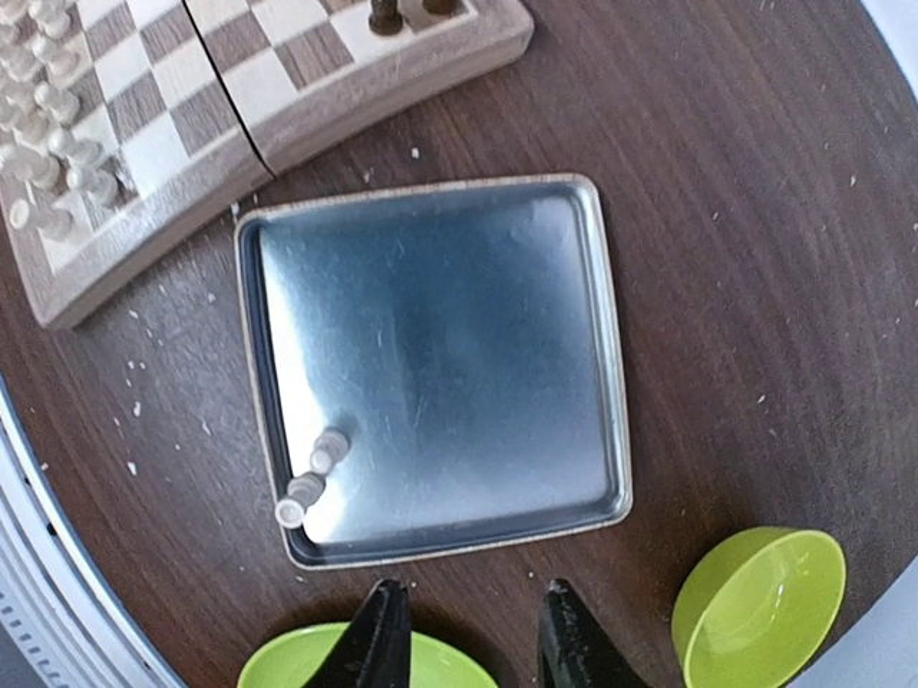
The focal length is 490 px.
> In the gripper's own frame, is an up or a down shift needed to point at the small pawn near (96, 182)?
up
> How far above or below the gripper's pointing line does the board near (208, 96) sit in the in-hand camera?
116 mm up
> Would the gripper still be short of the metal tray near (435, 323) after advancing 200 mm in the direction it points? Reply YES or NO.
NO
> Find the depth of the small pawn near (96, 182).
165 mm
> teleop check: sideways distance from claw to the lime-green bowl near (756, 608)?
177 mm to the right
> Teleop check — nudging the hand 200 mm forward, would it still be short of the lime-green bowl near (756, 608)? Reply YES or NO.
NO
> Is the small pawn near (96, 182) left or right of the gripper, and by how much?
165 mm to the left
